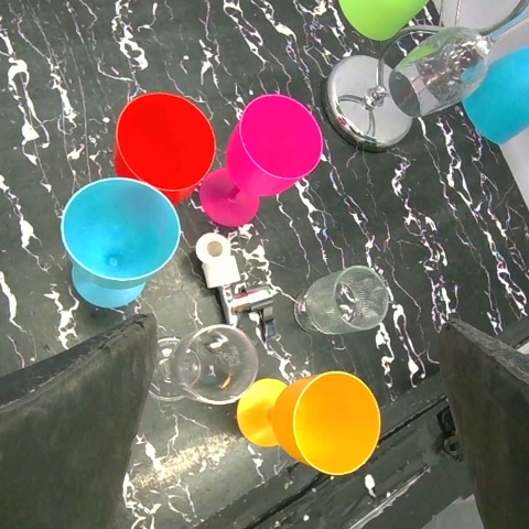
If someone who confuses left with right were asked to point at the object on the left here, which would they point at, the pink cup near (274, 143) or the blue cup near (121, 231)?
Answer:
the pink cup
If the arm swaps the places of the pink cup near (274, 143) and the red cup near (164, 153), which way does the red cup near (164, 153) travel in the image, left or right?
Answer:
right
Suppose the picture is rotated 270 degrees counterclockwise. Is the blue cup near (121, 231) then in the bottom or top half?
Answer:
top
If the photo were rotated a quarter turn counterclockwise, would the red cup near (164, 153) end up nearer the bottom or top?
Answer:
bottom
